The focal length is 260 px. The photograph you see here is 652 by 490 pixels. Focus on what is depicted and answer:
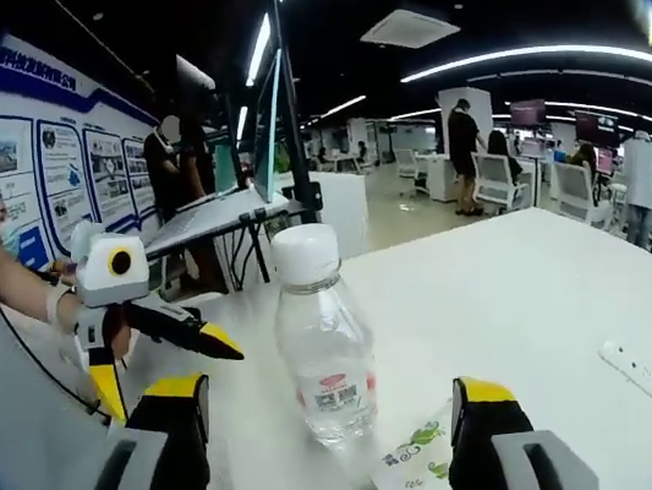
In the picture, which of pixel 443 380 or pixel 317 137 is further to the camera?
pixel 317 137

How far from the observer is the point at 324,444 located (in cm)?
16.4

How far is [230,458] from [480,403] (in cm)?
21.1

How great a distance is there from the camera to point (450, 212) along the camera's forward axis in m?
3.29

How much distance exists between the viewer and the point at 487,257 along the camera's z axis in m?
0.43

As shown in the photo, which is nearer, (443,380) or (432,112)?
(443,380)

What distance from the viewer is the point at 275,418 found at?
0.20m

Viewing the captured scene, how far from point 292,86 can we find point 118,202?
2744 mm

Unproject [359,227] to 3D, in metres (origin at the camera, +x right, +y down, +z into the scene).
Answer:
(0.259, -0.141, 2.016)

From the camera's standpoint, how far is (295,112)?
48.6 cm

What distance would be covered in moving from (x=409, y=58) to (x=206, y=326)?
4.97 meters

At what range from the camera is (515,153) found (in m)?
2.64

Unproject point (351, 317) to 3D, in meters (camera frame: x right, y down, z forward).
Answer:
(0.013, 0.037, 0.127)

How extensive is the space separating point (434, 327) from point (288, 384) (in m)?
0.19

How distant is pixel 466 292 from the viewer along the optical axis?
0.34m

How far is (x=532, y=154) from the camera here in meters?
2.38

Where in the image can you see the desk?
(560,275)
